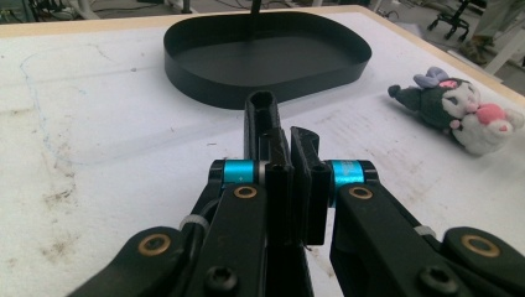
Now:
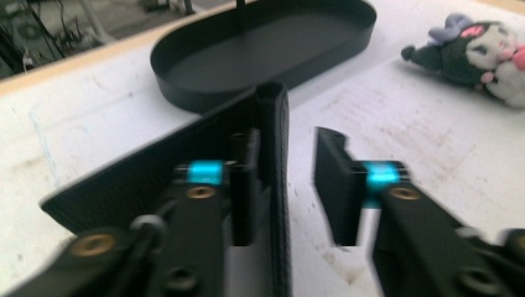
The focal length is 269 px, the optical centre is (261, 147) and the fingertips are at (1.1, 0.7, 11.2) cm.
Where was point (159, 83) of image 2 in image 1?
[166, 65]
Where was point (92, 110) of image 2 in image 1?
[91, 75]
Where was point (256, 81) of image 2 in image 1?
[262, 84]
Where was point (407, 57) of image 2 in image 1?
[393, 95]
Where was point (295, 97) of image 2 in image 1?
[293, 106]
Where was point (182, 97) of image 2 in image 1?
[190, 82]
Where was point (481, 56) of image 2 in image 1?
[453, 105]
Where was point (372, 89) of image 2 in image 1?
[360, 115]
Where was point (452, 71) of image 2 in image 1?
[428, 113]
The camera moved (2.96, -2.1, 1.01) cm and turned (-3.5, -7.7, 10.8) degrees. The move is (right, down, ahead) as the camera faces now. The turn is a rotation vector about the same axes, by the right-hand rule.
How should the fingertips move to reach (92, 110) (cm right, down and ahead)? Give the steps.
Match in image 1: (91, 75)
Lens distortion: small
Without the rotation = (91, 75) rotated by (3.5, 7.7, -10.8) degrees = (125, 91)
Parallax in x = 125 − 92 = 33 px
Pixels from centre = 125 − 261 = -136 px
Depth = (focal length × move right − pixels from centre × move ahead) / parallax = (269 × 2.96 − (-136) × 1.01) / 33 = (796.24 − (-137.36)) / 33 = 933.6 / 33 = 28.3 cm
Right of the camera ≈ -18.0 cm
Down from the camera ≈ -3.9 cm
Offset = (right, down, depth) − fingertips = (-18.0, -3.9, 28.3) − (1.1, 0.7, 11.2) = (-19.1, -4.6, 17.1) cm
Is that point where the fingertips would close? no
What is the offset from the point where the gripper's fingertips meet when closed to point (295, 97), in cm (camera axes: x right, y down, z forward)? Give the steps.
Match in image 1: (293, 106)
Lens distortion: small
Without the rotation = (293, 106) rotated by (3.5, 7.7, -10.8) degrees = (321, 79)
Parallax in x = 321 − 295 = 26 px
Pixels from centre = 321 − 261 = 60 px
Depth = (focal length × move right − pixels from centre × move ahead) / parallax = (269 × 2.96 − 60 × 1.01) / 26 = (796.24 − 60.6) / 26 = 735.64 / 26 = 28.3 cm
Right of the camera = (x − centre x) × depth / focal length = (295 − 261) × 28.3 / 269 = 3.6 cm
Down from the camera = (y − centre y) × depth / focal length = (97 − 147) × 28.3 / 269 = -5.3 cm
Offset = (right, down, depth) − fingertips = (3.6, -5.3, 28.3) − (1.1, 0.7, 11.2) = (2.5, -6.0, 17.1) cm
Is that point where the fingertips would close? no
